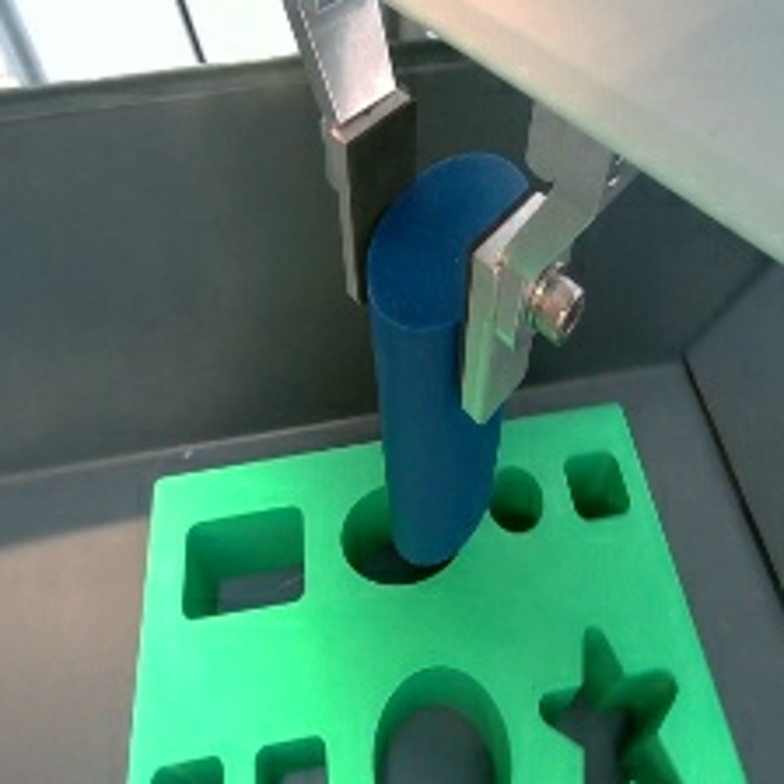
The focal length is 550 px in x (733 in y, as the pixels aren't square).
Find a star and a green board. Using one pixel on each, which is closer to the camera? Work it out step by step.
Star: pixel (617, 719), depth ~ 25.7 cm
Green board: pixel (274, 652), depth ~ 22.3 cm
Compare the depths: 22.3 < 25.7
Answer: green board
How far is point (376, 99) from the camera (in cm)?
13.5
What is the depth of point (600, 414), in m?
0.273
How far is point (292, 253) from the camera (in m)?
0.277
